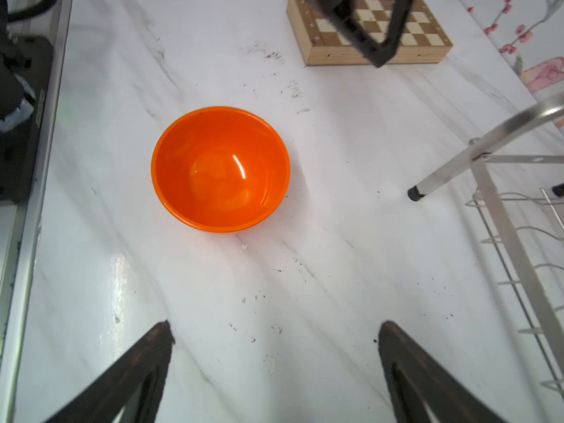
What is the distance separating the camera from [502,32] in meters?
0.479

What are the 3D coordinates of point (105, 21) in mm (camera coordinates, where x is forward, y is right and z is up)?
(292, -231, 232)

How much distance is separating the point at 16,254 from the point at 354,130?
360 millimetres

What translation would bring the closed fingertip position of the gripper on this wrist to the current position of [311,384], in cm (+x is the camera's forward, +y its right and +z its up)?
(10.3, 2.7, -8.4)

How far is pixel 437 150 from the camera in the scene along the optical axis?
1.056ft

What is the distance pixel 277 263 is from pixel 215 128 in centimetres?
13.3

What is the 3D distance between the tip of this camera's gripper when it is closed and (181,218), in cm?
11.2

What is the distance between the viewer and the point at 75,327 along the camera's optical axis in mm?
181

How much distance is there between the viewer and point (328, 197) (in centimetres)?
26.5

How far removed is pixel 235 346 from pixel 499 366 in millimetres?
250

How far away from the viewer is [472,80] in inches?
15.54

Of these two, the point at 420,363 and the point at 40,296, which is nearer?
the point at 420,363

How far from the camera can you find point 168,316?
19.5 cm

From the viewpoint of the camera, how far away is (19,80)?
222mm

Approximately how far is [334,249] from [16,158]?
0.308 metres

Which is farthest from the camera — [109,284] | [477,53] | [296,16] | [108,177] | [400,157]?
[477,53]

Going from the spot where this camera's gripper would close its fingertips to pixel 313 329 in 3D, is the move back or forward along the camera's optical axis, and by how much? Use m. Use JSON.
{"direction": "forward", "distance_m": 0.118}

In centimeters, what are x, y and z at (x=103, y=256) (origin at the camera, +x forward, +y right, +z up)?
(20.1, -15.5, -3.6)

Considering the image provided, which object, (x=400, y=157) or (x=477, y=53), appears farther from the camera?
(x=477, y=53)

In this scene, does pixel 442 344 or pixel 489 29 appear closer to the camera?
pixel 442 344

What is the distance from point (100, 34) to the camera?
28.3cm

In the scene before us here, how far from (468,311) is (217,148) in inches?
11.61

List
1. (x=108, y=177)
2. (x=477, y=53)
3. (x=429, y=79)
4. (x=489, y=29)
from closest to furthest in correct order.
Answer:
(x=108, y=177) < (x=429, y=79) < (x=477, y=53) < (x=489, y=29)

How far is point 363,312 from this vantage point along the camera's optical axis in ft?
0.749

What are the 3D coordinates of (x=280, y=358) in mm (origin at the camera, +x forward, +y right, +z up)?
(201, -2, -114)

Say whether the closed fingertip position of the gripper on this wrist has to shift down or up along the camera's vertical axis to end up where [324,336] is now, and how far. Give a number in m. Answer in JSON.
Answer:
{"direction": "down", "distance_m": 0.056}

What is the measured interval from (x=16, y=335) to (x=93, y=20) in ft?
1.121
